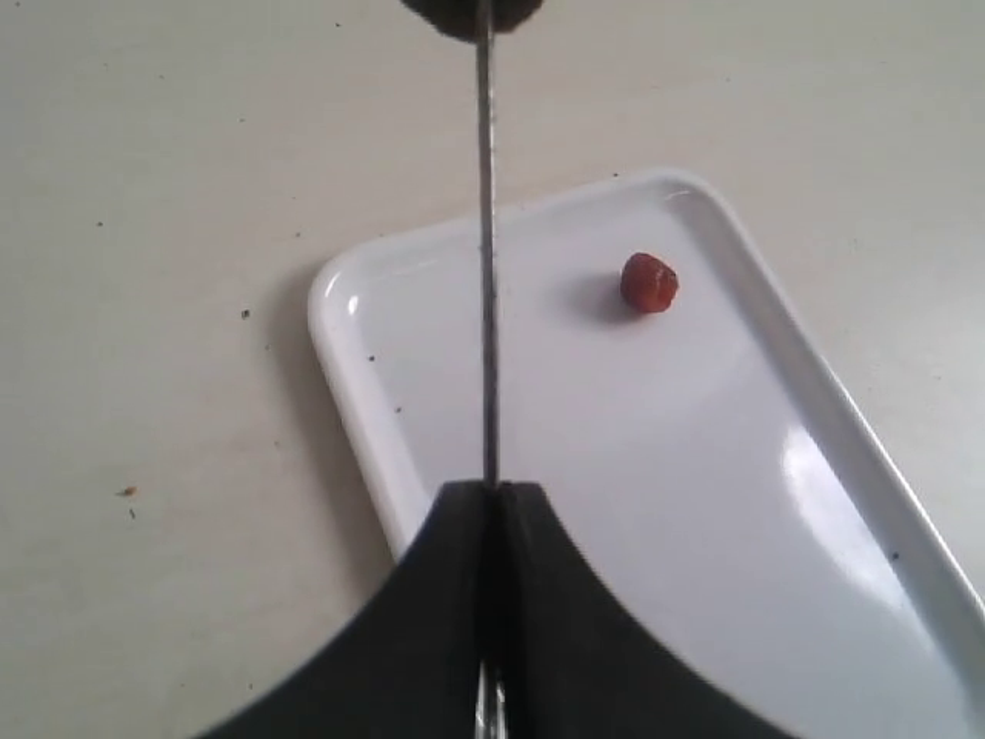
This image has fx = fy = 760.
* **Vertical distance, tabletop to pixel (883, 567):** 0 mm
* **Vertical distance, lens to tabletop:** 261 mm
